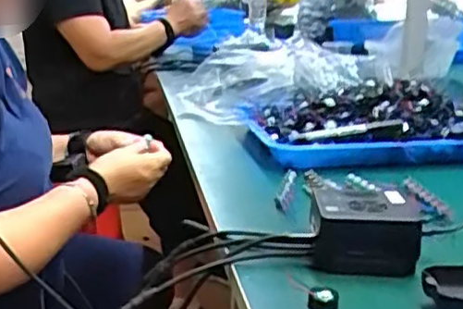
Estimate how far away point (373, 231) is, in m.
0.523
